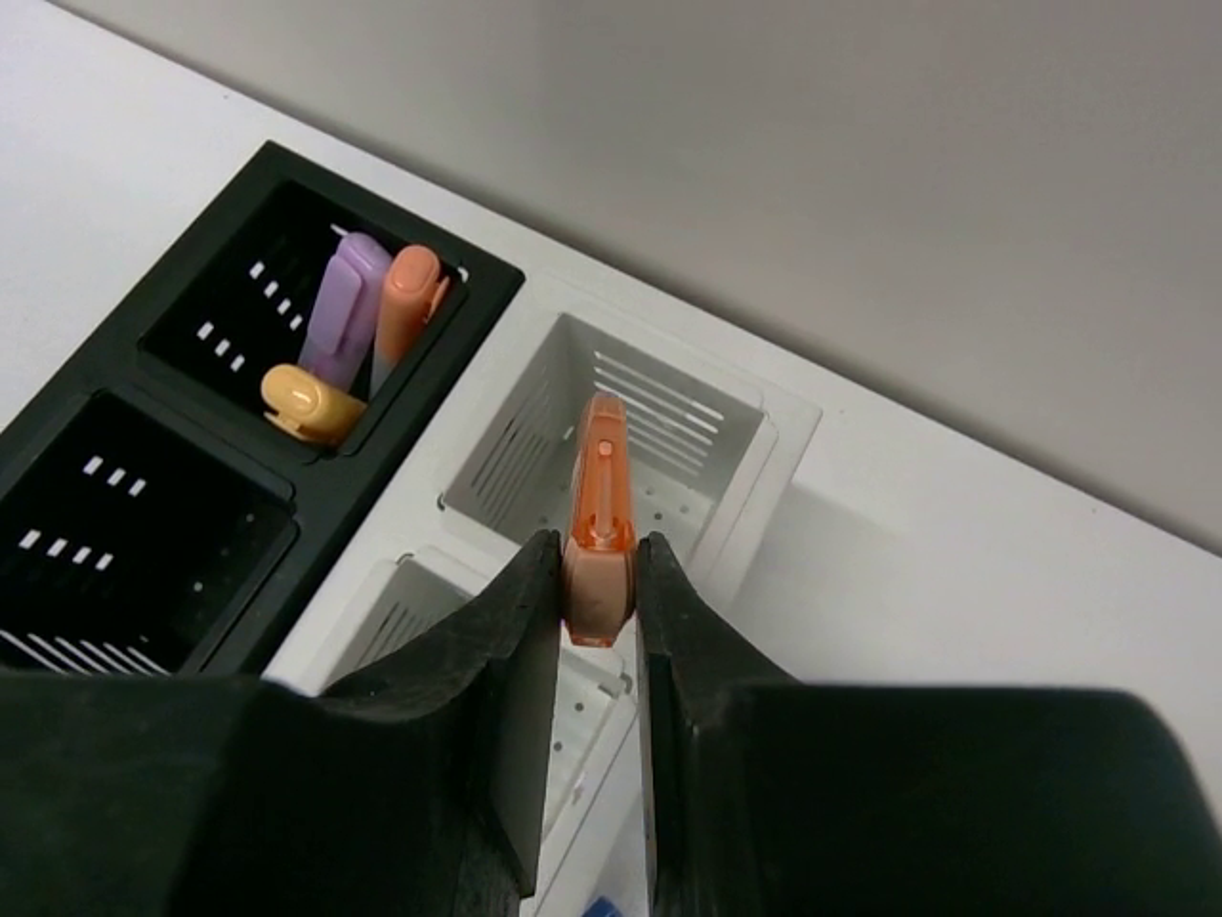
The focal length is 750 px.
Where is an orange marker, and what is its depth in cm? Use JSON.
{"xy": [600, 593], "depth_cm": 12.8}
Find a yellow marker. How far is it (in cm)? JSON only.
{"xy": [312, 409], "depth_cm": 22.3}
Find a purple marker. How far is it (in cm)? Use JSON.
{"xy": [340, 329], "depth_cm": 26.4}
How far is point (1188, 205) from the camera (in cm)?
21.7
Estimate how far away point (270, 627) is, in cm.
21.1
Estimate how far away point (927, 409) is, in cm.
38.5
